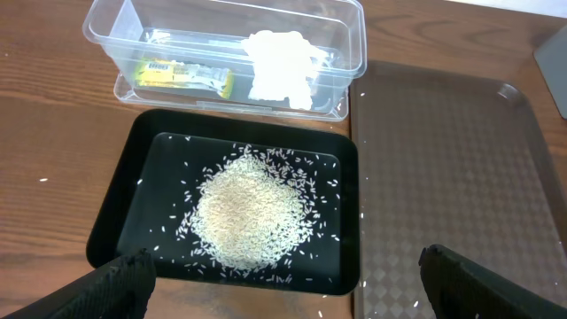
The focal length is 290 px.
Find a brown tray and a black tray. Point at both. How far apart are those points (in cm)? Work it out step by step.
Brown tray: pixel (462, 191), depth ≈ 39.0 cm
Black tray: pixel (146, 189), depth ≈ 34.2 cm
Gap across the image ≈ 40.7 cm
Depth gap = 39.0 - 34.2 = 4.8 cm
Distance = √(gap across the image² + depth gap²) = √(40.7² + 4.8²) = 41.0 cm
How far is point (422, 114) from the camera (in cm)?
44.1
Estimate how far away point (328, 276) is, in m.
0.325
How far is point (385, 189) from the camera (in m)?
0.379
